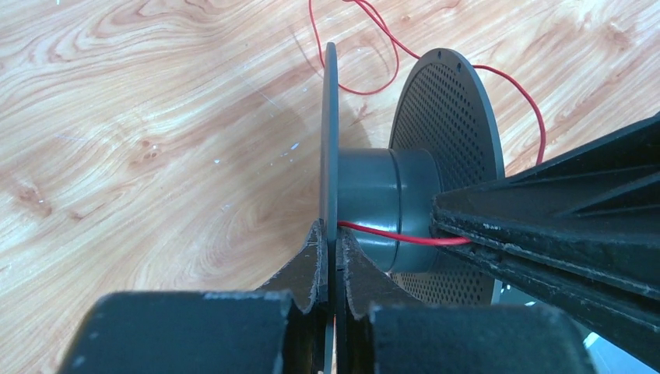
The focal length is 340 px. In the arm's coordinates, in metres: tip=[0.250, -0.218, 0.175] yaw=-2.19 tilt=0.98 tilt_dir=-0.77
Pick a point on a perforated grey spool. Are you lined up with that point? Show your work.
Perforated grey spool: at (445, 125)
Where the gripper would land, going straight down: (291, 220)
Gap right in the picture ≈ 0.053 m
Gap up in the picture ≈ 0.050 m
Picture right, in the arm's axes = (cos(yaw), sin(yaw)) = (cos(-2.19), sin(-2.19)) = (-0.580, -0.814)
Picture up, in the arm's axes = (-sin(yaw), cos(yaw)) = (0.814, -0.580)
Move = gap right × picture right + gap up × picture up = 0.053 × (-0.580, -0.814) + 0.050 × (0.814, -0.580) = (0.010, -0.072) m
Target = tip + move = (0.250, -0.218) + (0.010, -0.072) = (0.260, -0.290) m
Length of the move = √(0.010² + (-0.072)²) = 0.073 m
Lined up (within 0.02 m)? 0.073 ≥ 0.02, so no
